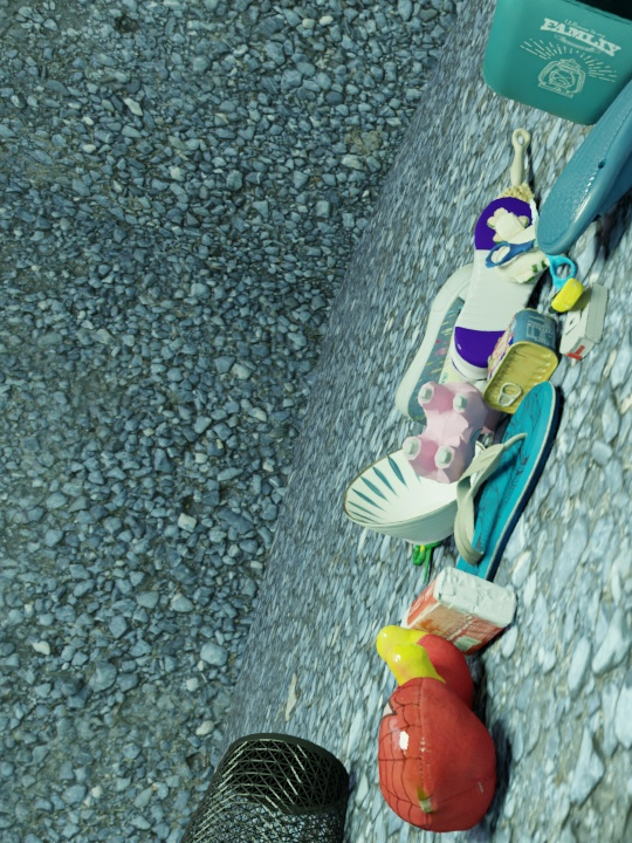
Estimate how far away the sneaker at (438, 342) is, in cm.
144.4
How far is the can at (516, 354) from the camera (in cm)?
112.0
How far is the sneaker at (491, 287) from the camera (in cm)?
127.1
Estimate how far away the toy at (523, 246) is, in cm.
120.2
